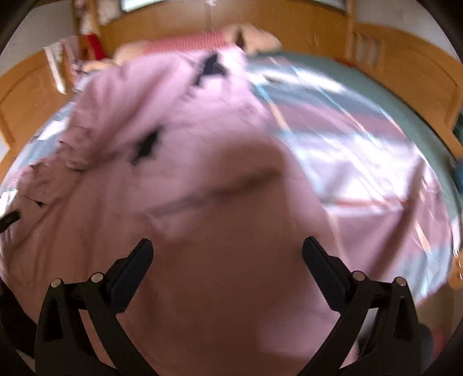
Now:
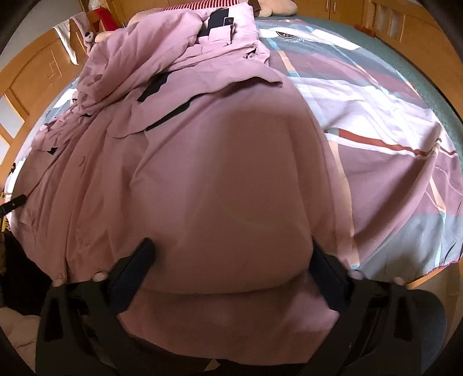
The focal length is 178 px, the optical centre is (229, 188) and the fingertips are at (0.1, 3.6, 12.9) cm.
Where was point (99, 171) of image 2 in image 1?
[98, 246]
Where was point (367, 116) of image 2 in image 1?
[359, 176]
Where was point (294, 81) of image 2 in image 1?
[290, 145]
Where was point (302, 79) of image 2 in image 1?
[296, 139]
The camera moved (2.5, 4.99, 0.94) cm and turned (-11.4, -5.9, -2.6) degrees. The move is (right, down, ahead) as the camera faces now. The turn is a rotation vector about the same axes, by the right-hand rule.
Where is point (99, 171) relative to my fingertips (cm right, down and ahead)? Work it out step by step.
In image 1: (98, 246)
Lens distortion: too large to triangulate
Depth ≈ 18.5 cm
Right of the camera ≈ -16.8 cm
Down from the camera ≈ -2.3 cm
Offset = (right, down, depth) − fingertips = (-16.8, -2.3, 18.5) − (0.1, 3.6, 12.9) = (-16.9, -5.9, 5.6) cm
Would closing now pinch that exact spot? no
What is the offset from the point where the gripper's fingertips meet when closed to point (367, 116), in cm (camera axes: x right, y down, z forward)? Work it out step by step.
In image 1: (359, 176)
Lens distortion: too large to triangulate
Depth ≈ 17.7 cm
Right of the camera ≈ 19.3 cm
Down from the camera ≈ -10.2 cm
Offset = (right, down, depth) − fingertips = (19.3, -10.2, 17.7) − (0.1, 3.6, 12.9) = (19.2, -13.8, 4.8) cm
Would closing now pinch that exact spot? no
